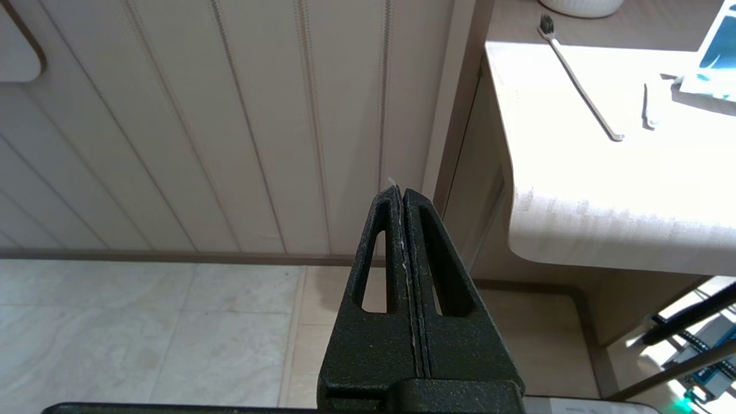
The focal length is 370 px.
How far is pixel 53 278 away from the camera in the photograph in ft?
3.403

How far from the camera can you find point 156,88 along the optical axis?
24.67 inches

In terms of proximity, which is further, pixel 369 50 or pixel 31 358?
pixel 31 358

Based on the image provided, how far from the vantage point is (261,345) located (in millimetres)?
921

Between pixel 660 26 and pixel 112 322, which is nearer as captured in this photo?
pixel 660 26

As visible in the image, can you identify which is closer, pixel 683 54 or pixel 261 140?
pixel 683 54

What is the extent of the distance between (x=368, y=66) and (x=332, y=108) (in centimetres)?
10.1

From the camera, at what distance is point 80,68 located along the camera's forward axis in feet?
1.973

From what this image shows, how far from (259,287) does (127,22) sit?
676 millimetres

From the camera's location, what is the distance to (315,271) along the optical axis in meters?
1.063

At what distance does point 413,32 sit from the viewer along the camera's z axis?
0.537m

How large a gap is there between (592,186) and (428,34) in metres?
0.354

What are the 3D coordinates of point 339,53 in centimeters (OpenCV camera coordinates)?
(-4.6, -23.9, 56.8)

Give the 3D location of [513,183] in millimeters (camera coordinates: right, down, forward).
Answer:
(114, -22, 296)

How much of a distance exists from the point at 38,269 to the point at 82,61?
0.786m

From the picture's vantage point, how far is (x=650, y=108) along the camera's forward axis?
1.126 ft

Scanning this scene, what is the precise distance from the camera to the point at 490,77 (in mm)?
383
